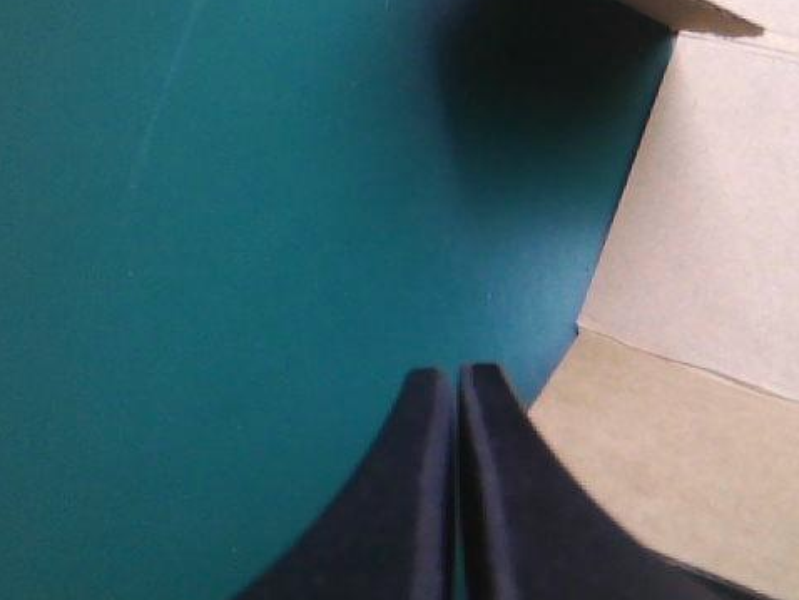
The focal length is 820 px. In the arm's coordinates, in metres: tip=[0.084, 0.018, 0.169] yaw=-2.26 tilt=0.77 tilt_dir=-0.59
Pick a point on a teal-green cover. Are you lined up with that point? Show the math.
Teal-green cover: pixel (169, 186)
Spot straight below the gripper: (495, 484)
Error right in the image ~ -0.096 m
Error up in the image ~ 0.093 m
Image right, in the arm's axes = (cos(yaw), sin(yaw)) = (cos(-2.26), sin(-2.26)) = (-0.636, -0.772)
Image up, in the arm's axes = (-sin(yaw), cos(yaw)) = (0.772, -0.636)
Move = error right * image right + error up * image up = -0.096 * (-0.636, -0.772) + 0.093 * (0.772, -0.636) = (0.133, 0.015) m
Goal = tip + move = (0.084, 0.018) + (0.133, 0.015) = (0.217, 0.033) m
Distance to move = sqrt(0.133**2 + 0.015**2) = 0.134 m
Lined up (within 0.02 m)? 0.134 >= 0.02, so no
